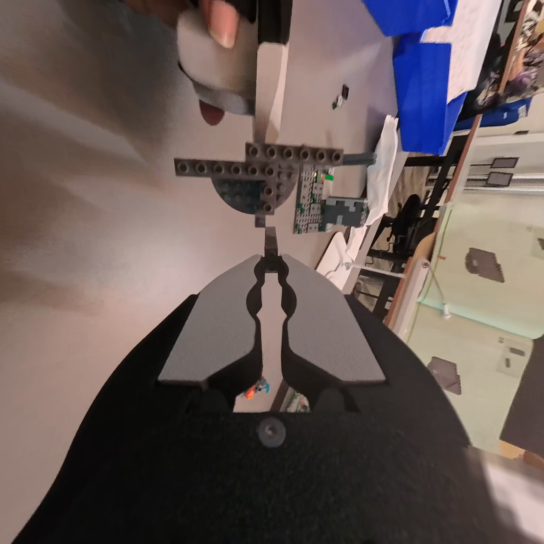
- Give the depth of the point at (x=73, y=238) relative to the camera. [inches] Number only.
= 6.5
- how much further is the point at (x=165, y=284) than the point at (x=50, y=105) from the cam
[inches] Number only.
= 3.4
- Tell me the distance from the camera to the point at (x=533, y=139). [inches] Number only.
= 141.0
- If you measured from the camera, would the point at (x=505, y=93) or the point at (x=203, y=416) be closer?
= point at (x=203, y=416)
